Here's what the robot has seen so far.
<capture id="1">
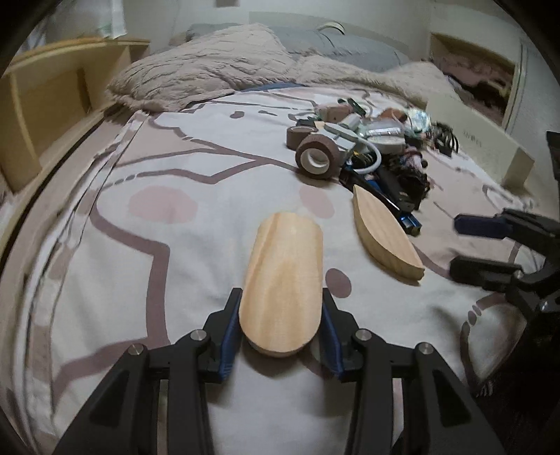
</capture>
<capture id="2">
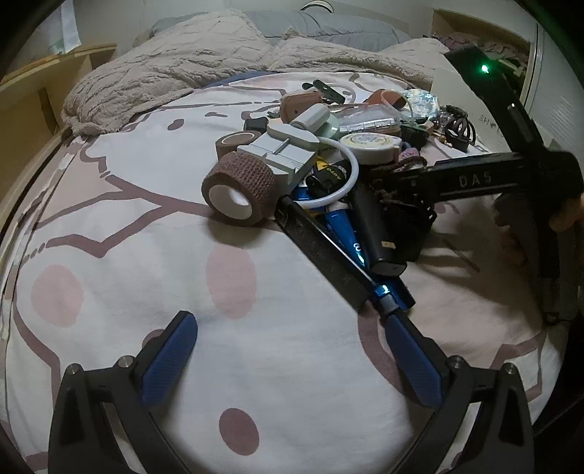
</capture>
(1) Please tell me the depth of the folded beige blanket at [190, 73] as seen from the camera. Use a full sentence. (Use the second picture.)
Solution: Looking through the camera, the folded beige blanket at [190, 73] is about 0.355 m away.
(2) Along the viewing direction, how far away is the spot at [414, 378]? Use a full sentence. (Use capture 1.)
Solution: The camera is separated from the spot at [414, 378] by 0.056 m.
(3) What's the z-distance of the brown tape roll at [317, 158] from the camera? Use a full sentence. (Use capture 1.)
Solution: The brown tape roll at [317, 158] is at a depth of 0.193 m.
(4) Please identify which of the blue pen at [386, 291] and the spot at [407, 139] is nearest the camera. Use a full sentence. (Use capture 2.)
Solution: Between the blue pen at [386, 291] and the spot at [407, 139], the one closer to the camera is the blue pen at [386, 291].
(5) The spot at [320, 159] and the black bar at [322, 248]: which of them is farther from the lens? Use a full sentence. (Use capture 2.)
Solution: Between the black bar at [322, 248] and the spot at [320, 159], the one that lies farther from the camera is the spot at [320, 159].
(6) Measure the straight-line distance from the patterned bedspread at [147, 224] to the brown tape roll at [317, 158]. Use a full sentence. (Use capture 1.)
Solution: From the patterned bedspread at [147, 224] to the brown tape roll at [317, 158] it is 0.160 m.
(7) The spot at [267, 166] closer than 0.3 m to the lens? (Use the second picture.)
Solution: Yes
